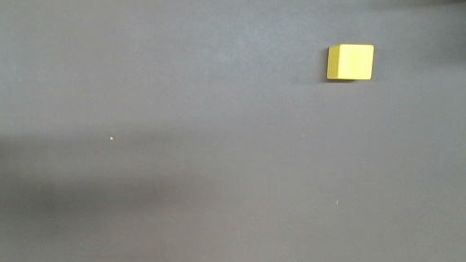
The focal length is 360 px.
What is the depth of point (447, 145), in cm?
58.6
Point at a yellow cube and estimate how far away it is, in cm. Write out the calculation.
Pixel: (350, 61)
Edge pixels: (328, 61), (372, 63)
Span in pixels = sqrt((372 - 328)^2 + (63 - 61)^2) = 44 px
Actual span: about 6.2 cm
Distance from the camera = focal length * actual span / span in pixels = 360 * 6.2 / 44 = 50.7 cm
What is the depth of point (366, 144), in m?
0.59
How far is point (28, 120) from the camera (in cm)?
58.9
